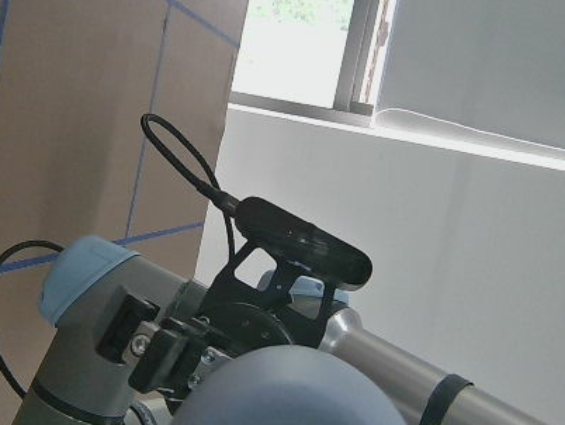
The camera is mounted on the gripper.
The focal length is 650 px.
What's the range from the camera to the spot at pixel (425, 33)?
230.1cm.
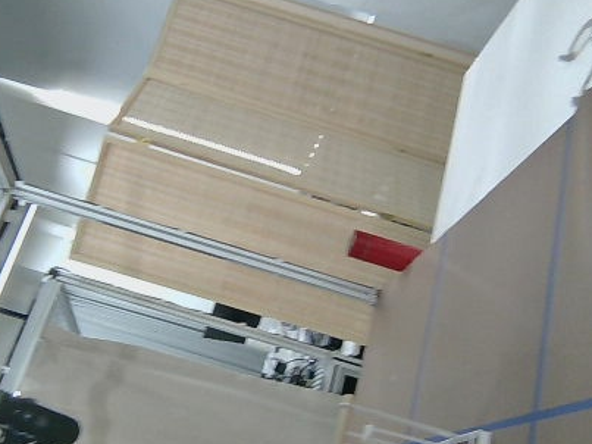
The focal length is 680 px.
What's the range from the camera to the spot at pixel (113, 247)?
202.4cm.
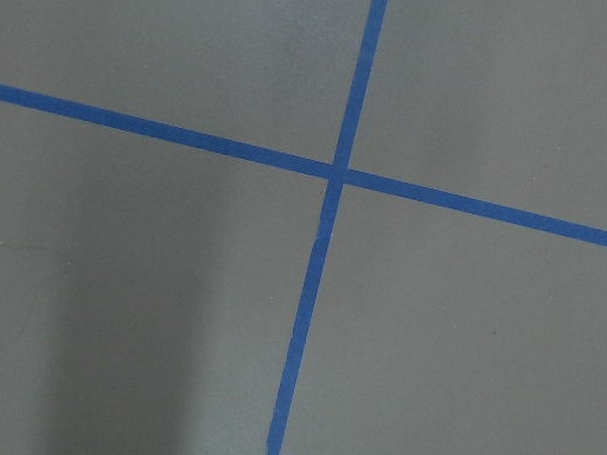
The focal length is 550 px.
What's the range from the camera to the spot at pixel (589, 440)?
36.9cm.
